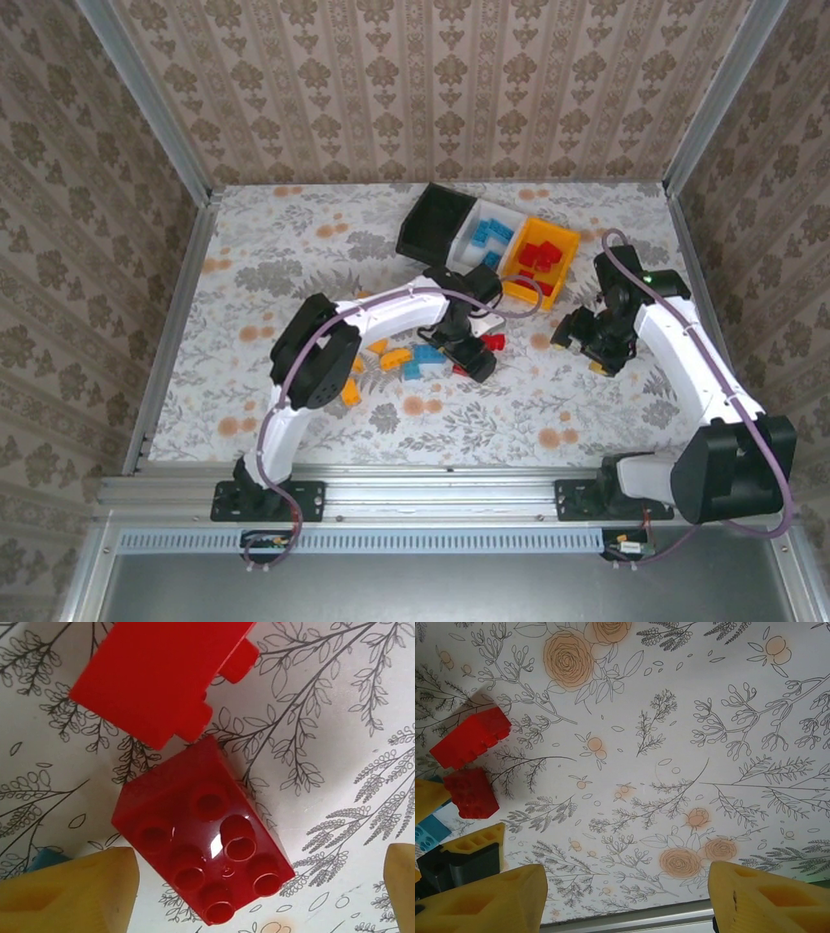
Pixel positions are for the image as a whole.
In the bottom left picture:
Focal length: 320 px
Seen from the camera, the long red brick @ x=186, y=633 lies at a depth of 57 mm.
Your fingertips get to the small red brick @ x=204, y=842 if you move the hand 15 mm left, 9 mm up and 3 mm back.
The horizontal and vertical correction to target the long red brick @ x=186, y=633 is 14 mm left and 64 mm up.
